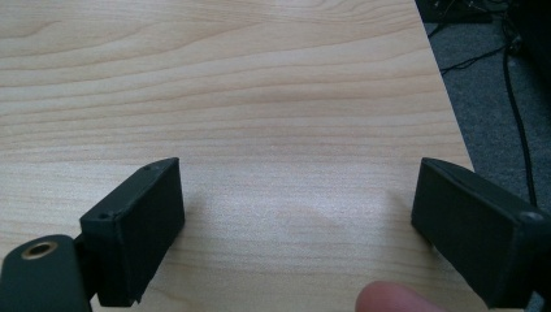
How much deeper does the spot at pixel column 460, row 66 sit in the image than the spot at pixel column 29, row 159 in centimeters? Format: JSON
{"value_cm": 99.9}
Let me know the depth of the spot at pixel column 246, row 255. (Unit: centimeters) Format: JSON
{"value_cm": 9.6}
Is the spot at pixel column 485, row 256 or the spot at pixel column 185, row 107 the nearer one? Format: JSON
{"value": "spot at pixel column 485, row 256"}
